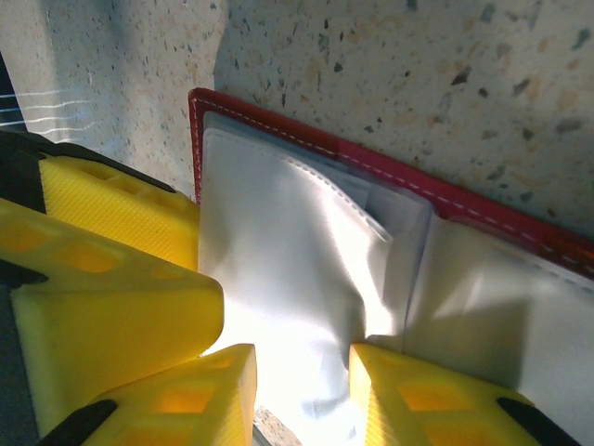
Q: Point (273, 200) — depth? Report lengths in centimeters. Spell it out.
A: Nine centimetres.
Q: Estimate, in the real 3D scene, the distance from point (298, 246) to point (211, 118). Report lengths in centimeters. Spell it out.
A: Five centimetres.
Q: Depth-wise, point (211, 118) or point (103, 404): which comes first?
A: Point (103, 404).
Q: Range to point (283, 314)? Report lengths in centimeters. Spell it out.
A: Eleven centimetres.
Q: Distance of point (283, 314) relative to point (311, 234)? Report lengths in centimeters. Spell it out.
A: Three centimetres.
